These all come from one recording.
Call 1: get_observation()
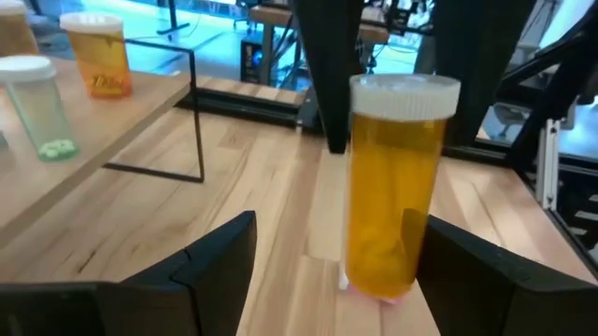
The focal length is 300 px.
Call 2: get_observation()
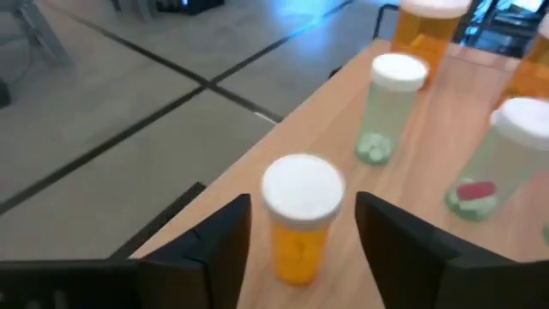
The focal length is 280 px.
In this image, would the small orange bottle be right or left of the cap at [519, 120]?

left

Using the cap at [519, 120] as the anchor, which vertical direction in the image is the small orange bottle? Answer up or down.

down

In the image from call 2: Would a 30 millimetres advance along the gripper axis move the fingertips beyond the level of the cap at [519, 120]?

yep

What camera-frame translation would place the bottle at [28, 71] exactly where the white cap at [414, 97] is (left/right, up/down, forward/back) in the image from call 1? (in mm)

right: 180 millimetres, down: 41 millimetres, back: 105 millimetres

